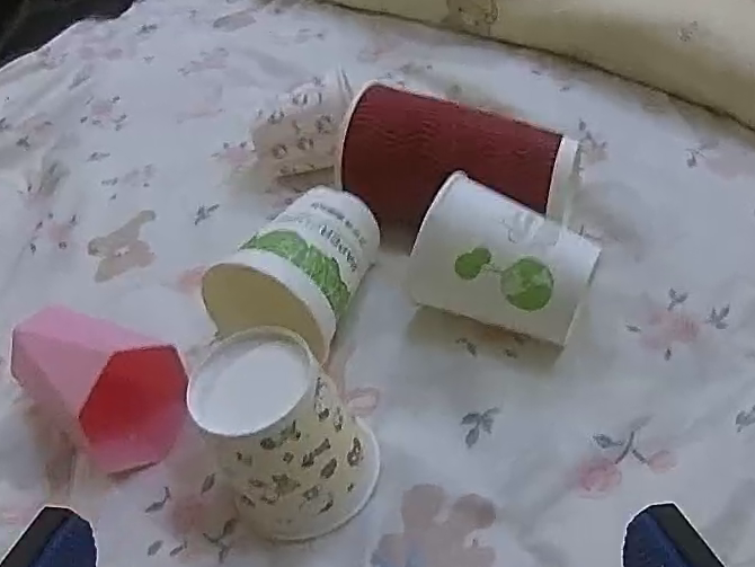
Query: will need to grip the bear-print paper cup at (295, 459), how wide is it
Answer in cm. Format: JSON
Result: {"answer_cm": 5.5}
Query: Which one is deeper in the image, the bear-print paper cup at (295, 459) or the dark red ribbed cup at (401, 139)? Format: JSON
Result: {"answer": "dark red ribbed cup"}
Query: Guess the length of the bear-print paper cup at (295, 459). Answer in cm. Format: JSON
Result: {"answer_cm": 9.2}
